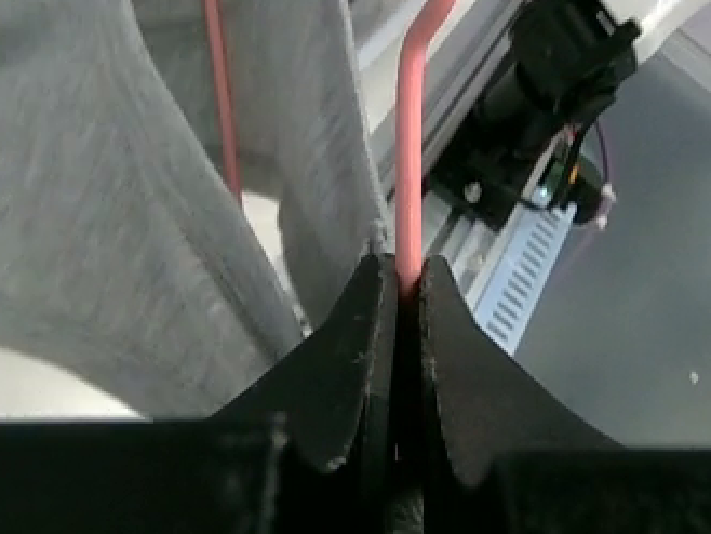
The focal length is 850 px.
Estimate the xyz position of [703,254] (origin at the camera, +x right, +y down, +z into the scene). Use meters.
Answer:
(0.304, -0.011, 0.724)

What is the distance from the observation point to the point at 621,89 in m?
0.783

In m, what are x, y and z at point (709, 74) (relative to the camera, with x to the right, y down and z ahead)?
(0.374, -0.202, 0.853)

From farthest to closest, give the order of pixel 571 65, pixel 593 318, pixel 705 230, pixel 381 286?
pixel 705 230
pixel 593 318
pixel 571 65
pixel 381 286

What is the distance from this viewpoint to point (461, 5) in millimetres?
739

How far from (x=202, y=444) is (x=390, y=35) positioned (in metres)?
0.512

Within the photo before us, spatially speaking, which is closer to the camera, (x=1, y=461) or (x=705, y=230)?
(x=1, y=461)

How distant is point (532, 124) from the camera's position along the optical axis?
24.58 inches

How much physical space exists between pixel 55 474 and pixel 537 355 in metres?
0.580

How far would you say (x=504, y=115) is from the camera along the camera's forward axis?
0.637 meters

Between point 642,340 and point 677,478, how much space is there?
25.58 inches

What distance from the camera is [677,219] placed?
73.2cm

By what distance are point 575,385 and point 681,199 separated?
0.249 metres

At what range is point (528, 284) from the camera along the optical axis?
622 millimetres

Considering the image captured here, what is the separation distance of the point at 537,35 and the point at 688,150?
11.45 inches

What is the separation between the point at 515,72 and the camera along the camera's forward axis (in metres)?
0.617

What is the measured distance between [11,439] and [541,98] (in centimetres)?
60.0

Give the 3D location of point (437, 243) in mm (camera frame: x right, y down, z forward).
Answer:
(59, -18, 604)

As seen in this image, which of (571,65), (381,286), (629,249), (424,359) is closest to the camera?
(424,359)

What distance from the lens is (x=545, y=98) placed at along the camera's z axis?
0.594 metres

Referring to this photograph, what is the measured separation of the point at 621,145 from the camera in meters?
0.745

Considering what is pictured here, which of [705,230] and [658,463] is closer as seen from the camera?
[658,463]

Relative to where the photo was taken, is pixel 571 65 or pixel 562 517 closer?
pixel 562 517
